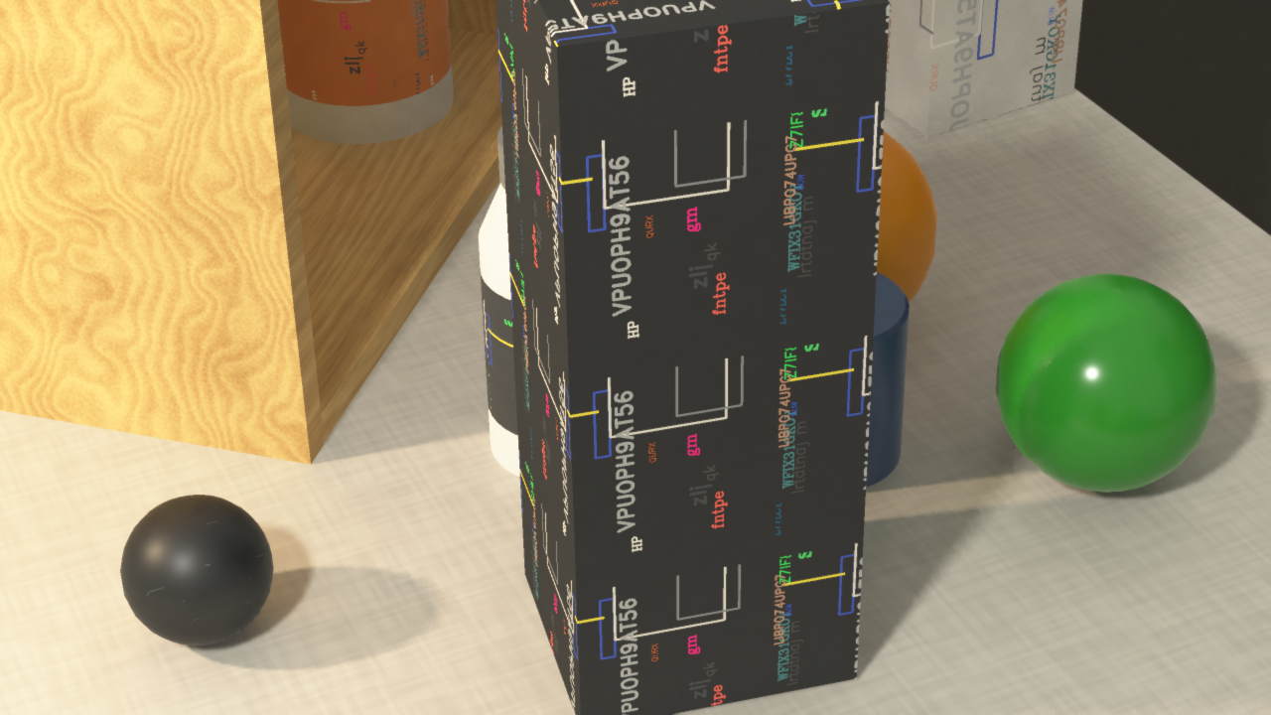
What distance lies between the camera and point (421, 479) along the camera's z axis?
0.718 meters

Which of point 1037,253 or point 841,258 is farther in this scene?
point 1037,253

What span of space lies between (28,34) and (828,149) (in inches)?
9.51

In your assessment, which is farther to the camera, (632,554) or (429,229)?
(429,229)

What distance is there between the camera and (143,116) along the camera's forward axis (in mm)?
672

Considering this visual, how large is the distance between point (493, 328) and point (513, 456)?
1.65 inches

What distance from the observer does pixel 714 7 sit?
0.531 metres

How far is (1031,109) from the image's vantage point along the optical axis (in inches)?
35.27

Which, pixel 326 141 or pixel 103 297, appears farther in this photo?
pixel 326 141

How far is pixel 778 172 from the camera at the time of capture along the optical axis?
55.0 cm

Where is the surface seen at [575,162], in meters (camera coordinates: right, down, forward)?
(-0.013, -0.042, 0.535)

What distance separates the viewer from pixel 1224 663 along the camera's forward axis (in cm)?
64.7

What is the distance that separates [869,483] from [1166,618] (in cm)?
9.5

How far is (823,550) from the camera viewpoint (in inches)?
24.25

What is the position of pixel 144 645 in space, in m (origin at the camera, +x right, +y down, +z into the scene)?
(-0.131, 0.077, 0.659)

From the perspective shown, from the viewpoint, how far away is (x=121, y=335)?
28.28 inches

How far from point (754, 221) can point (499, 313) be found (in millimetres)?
149
